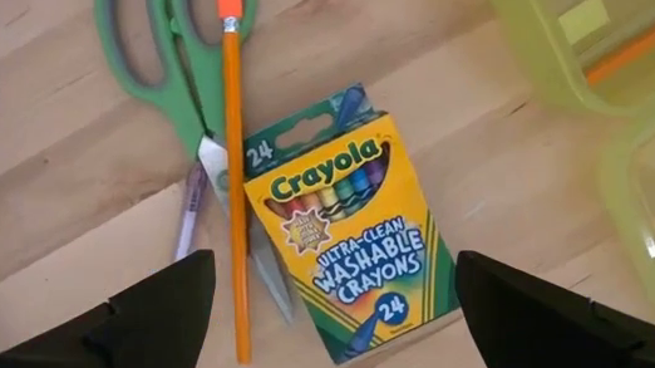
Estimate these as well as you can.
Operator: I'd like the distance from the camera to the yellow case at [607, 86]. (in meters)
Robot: around 0.216 meters
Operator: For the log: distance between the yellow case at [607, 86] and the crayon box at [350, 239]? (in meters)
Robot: around 0.156 meters
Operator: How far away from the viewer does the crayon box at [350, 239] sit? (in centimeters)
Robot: around 19.0 centimeters
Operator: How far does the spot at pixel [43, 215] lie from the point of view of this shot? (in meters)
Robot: around 0.208 meters
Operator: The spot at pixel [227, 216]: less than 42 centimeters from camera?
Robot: yes
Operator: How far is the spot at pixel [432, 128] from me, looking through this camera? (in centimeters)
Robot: around 21.5 centimeters
